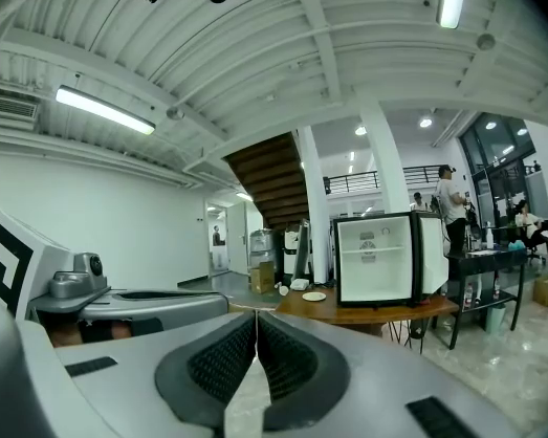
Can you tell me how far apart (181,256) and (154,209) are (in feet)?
4.84

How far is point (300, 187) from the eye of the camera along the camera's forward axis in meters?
3.87

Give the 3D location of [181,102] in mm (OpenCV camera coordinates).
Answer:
(-1185, -1621, 1681)

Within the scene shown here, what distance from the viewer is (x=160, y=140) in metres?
2.47

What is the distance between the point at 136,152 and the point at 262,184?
3.09 metres

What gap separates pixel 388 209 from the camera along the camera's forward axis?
5.900 ft

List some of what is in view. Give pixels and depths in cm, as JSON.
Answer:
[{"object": "plate", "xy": [313, 296], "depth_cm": 118.7}, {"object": "small black fridge", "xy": [385, 260], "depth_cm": 98.6}]

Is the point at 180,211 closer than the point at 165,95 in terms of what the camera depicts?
No

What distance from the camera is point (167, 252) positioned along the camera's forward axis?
3.45 meters

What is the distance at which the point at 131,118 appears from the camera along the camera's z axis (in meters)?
1.42

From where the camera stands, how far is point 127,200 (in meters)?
2.68

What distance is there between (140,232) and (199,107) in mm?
2936

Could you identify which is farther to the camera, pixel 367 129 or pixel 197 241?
pixel 197 241

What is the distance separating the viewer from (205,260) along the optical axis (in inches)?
180.00

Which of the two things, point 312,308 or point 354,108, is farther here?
point 354,108

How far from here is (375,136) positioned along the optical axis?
72.76 inches

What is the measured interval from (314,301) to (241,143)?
2829mm

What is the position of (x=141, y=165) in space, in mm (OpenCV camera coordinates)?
(-2661, -1178, 2543)
